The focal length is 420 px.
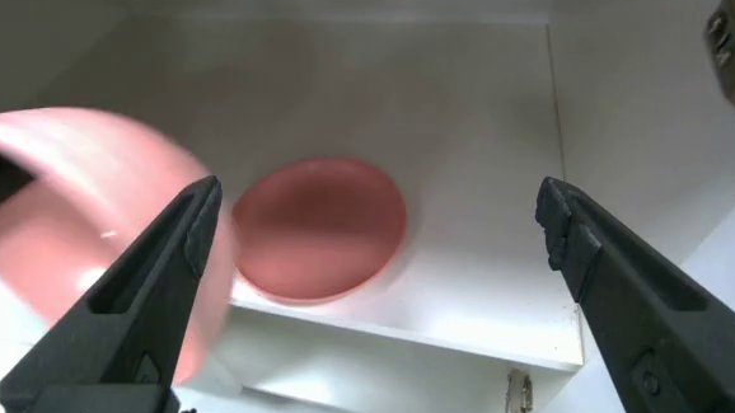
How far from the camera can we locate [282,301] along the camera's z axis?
32.9cm

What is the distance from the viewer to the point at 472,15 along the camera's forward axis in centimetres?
56.6

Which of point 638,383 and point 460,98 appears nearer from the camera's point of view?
point 638,383

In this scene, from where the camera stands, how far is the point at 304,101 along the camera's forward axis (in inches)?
19.18

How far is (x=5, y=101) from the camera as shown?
0.569 m

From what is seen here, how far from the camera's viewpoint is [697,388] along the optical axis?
6.7 cm

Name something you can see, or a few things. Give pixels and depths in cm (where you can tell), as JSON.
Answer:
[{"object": "cabinet shelf", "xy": [482, 303], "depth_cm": 31.9}, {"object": "pink plate", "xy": [318, 225], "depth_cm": 36.5}, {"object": "bowl", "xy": [62, 212]}]

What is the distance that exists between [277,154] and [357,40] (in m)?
0.210

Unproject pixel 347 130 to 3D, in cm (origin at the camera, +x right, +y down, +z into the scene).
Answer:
(-2.2, -8.2, 45.1)

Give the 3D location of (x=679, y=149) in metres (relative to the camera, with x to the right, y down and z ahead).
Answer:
(0.169, -0.031, 0.229)

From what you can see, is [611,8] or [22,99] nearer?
[611,8]

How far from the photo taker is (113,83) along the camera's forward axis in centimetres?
57.2

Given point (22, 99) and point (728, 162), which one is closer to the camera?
point (728, 162)

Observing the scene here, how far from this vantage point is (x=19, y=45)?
56.5cm

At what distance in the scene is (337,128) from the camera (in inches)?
17.86

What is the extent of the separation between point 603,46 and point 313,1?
1.319ft

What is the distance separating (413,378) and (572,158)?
0.342 meters

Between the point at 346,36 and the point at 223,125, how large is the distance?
0.206 m
